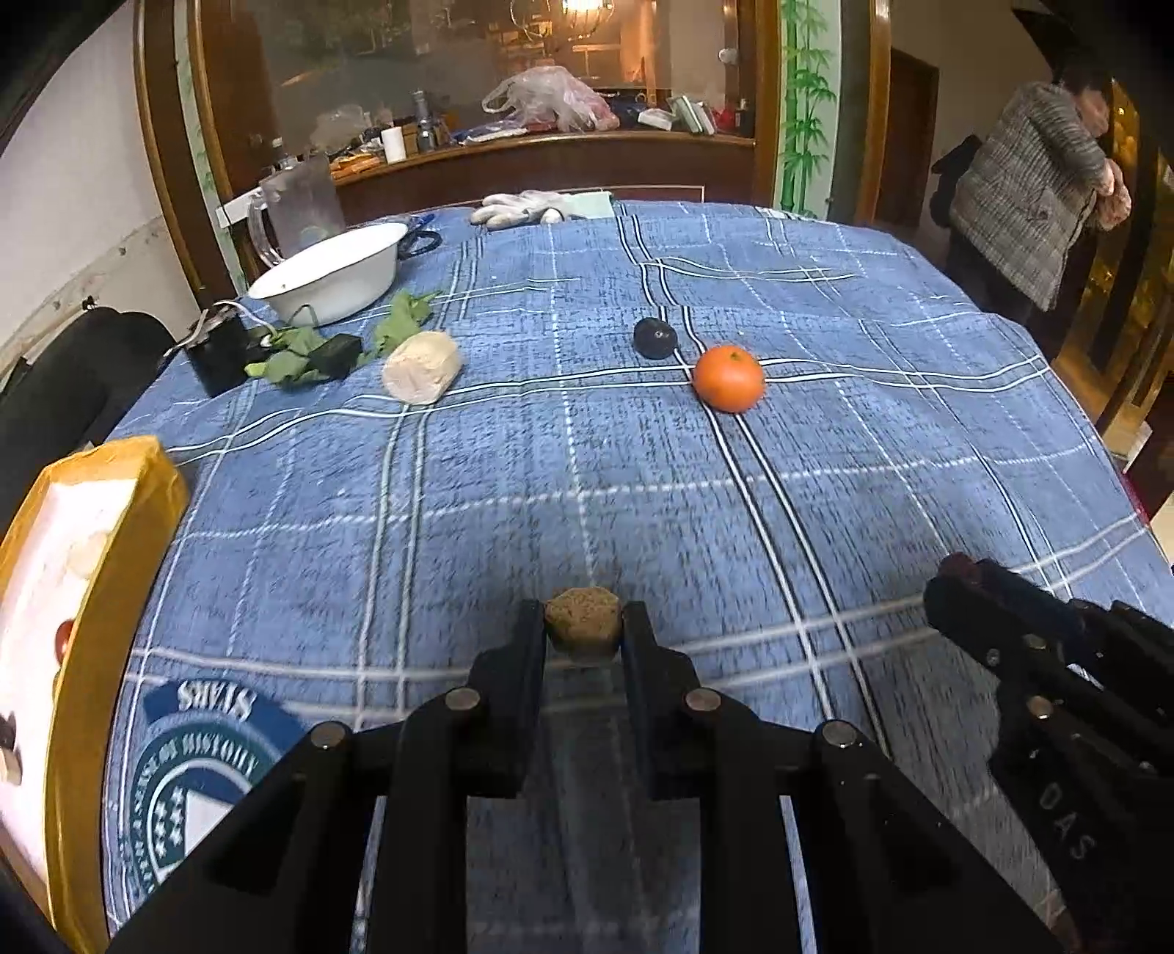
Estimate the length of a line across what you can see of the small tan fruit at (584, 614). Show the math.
Actual size ≈ 1.9 cm
Edges: (584, 587), (584, 657)
Size in pixels = 657 − 587 = 70 px
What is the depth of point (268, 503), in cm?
18.2
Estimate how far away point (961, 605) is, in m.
0.096
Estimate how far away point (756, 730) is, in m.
0.064
